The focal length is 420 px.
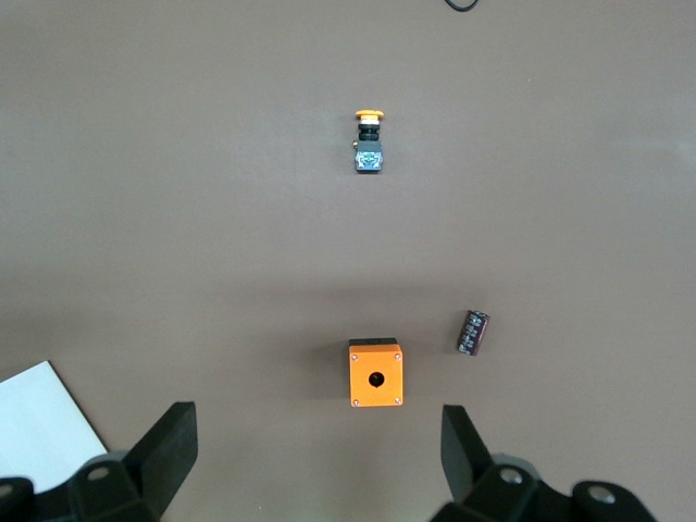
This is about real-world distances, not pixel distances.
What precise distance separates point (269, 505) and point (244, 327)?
296mm

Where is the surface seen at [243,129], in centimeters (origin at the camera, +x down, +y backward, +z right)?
(-18.6, -58.9, -15.1)

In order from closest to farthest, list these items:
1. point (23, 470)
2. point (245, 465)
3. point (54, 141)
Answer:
point (23, 470), point (54, 141), point (245, 465)

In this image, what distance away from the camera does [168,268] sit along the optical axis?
614 millimetres

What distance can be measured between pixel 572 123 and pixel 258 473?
710 mm

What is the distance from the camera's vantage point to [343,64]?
58.0cm

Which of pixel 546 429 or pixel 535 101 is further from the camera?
pixel 546 429

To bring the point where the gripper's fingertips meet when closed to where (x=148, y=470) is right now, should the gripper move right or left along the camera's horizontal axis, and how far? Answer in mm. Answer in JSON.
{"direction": "left", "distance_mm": 45}

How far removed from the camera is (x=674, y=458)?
673mm

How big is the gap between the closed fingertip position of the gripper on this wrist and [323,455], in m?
0.554

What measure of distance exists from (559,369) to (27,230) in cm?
82.0

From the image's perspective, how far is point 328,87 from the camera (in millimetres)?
584

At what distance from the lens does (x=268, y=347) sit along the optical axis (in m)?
0.634

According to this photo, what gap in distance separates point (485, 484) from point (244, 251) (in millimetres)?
549

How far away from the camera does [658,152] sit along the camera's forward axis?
606 millimetres

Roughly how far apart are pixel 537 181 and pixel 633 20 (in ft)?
0.826

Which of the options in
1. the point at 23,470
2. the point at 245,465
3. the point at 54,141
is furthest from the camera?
the point at 245,465

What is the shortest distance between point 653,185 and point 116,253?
79.1 centimetres

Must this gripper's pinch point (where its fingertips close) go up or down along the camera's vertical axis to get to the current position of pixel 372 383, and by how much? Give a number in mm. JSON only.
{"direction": "down", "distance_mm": 108}

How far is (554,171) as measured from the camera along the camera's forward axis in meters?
0.607

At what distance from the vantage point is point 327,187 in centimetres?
60.3

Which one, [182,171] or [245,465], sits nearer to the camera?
[182,171]

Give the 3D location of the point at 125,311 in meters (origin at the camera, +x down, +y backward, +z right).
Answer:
(0.073, -0.622, -0.335)

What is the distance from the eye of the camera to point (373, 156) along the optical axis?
1.872 ft

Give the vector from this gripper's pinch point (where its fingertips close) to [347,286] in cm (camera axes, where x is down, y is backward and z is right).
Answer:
(-2.4, -46.0, 0.6)

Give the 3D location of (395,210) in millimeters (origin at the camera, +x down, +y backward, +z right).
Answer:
(-76, -610, 64)
